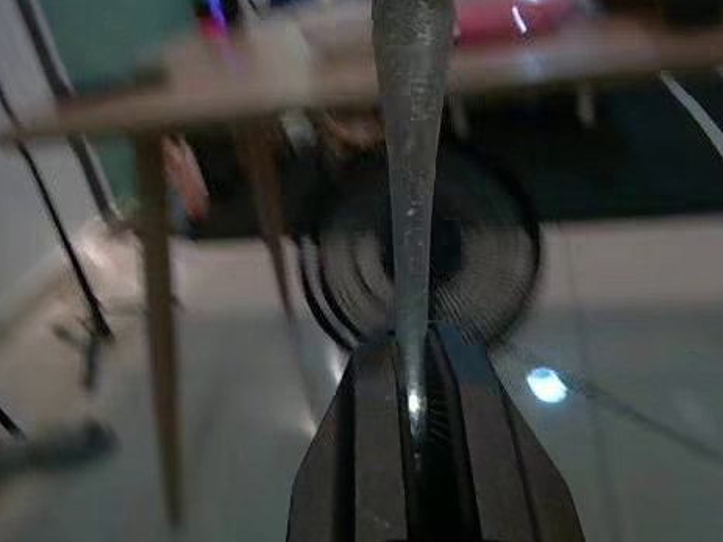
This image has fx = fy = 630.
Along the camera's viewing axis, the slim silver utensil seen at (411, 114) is 106 mm out.
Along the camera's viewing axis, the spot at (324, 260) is 864 mm out.
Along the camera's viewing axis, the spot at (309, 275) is 858 mm out.
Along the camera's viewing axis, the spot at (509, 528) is 69 mm out.
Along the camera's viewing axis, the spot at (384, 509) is 68 mm out.
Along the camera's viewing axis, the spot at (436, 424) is 83 mm out.
